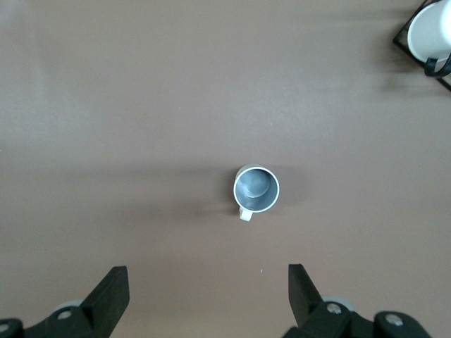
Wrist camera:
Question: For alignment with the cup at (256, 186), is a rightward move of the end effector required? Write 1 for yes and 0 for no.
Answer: 1

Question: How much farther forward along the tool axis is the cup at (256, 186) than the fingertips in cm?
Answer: 41.4 centimeters.

